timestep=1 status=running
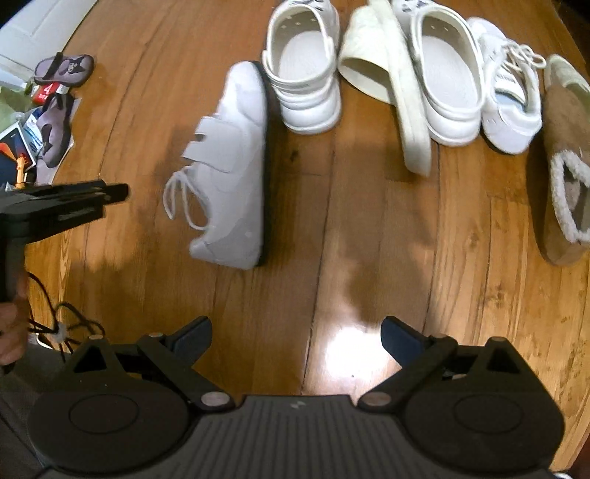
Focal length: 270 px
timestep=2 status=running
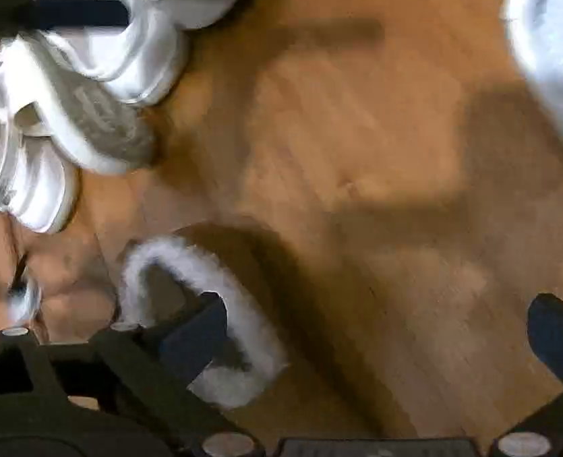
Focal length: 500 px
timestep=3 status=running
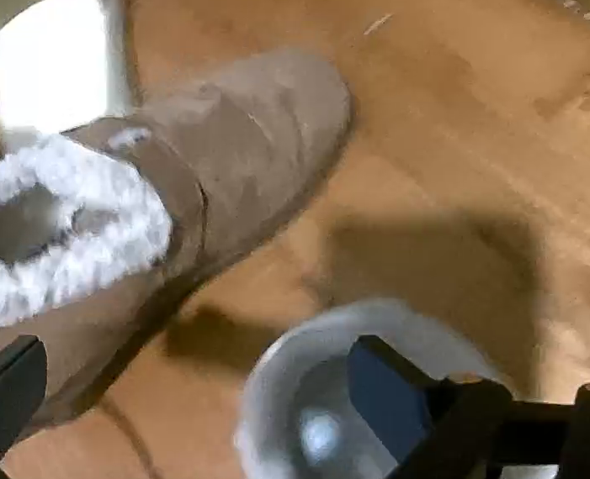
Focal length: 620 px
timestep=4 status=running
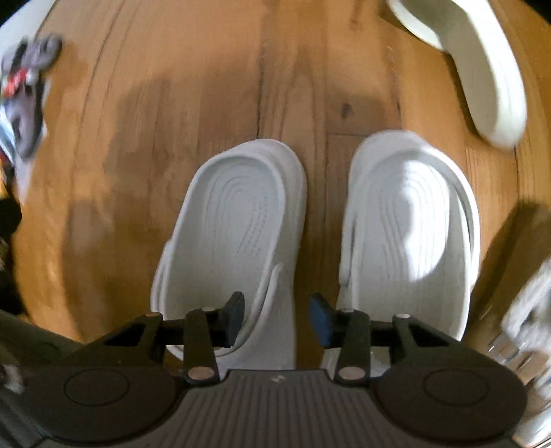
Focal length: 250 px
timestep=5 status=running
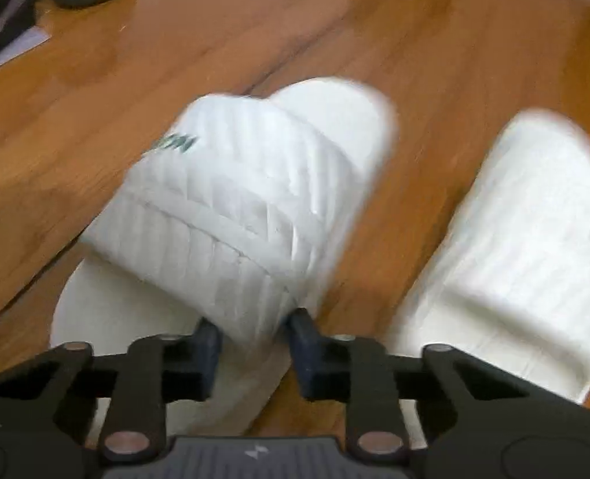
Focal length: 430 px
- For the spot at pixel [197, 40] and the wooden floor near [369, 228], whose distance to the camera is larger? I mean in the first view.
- The more distant is the spot at pixel [197, 40].
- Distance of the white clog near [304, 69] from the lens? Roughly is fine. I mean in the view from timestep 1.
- Estimated at 27 centimeters.
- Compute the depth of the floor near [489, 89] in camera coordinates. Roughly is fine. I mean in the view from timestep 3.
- Roughly 29 centimeters.
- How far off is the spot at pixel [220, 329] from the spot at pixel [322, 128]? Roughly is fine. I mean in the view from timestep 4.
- Roughly 20 centimeters in a straight line.
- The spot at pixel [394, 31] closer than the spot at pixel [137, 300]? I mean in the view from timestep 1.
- Yes
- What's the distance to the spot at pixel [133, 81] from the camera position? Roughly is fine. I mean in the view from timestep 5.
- It's roughly 33 centimeters from the lens.
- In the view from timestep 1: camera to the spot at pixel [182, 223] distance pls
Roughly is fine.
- It's 36 centimeters away.
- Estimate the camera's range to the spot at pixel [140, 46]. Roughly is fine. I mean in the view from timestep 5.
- It's 37 centimeters away.
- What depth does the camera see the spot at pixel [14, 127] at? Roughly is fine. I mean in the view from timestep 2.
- It's roughly 42 centimeters from the lens.
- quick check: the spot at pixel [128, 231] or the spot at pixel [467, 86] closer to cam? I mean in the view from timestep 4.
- The closer one is the spot at pixel [467, 86].
